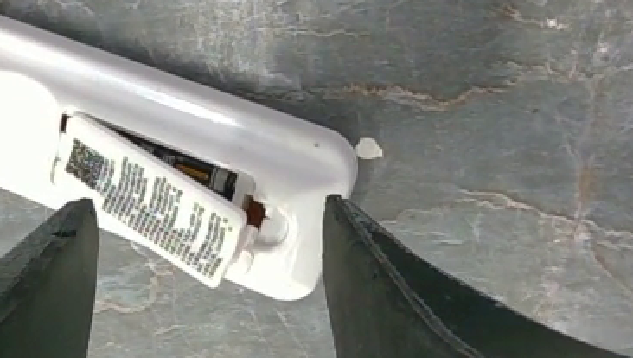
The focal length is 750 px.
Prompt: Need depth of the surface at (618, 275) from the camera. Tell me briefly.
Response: That's 20.3 cm.

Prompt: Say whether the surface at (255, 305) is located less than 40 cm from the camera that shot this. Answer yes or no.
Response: Yes.

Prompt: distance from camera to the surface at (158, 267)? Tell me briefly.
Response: Estimated at 23.2 cm.

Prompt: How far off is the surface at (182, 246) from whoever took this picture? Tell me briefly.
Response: That's 19.0 cm.

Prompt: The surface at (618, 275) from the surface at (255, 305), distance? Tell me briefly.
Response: My estimate is 9.9 cm.

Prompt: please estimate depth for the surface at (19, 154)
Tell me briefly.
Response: It's 20.1 cm away.

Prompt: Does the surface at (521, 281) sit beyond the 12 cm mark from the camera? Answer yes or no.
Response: Yes.

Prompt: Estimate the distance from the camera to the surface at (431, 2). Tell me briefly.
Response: 18.6 cm from the camera.

